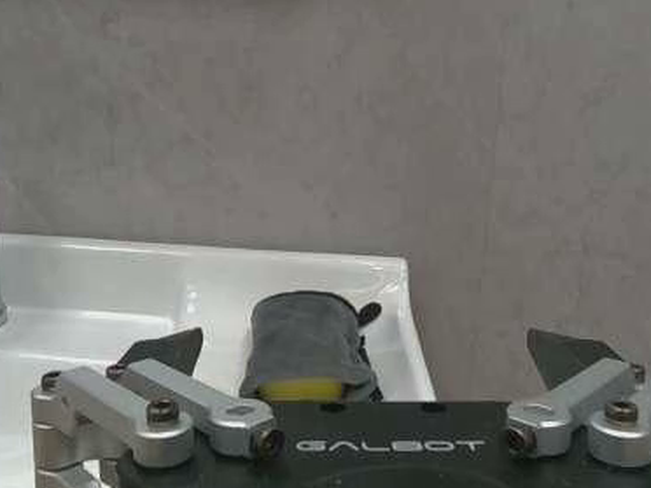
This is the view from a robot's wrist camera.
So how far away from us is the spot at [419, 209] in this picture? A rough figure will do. 70 centimetres.
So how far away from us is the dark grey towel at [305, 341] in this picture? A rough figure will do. 55 centimetres.
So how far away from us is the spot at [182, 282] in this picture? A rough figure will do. 68 centimetres.
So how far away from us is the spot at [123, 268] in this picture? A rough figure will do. 68 centimetres.
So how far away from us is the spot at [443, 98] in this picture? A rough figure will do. 67 centimetres.
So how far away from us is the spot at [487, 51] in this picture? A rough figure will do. 66 centimetres.
